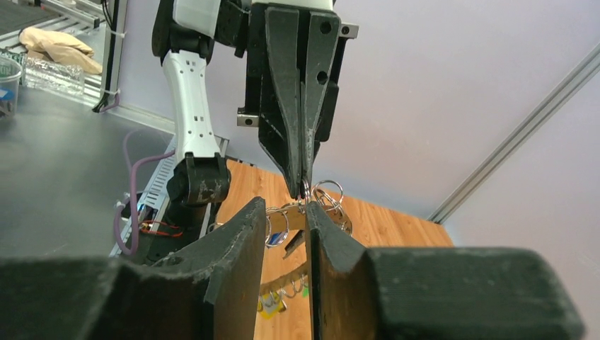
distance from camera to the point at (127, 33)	63.6 cm
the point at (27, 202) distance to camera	45.3 cm
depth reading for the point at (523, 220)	75.7 cm
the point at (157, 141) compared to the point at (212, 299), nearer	The point at (212, 299)
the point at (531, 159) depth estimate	79.0 cm
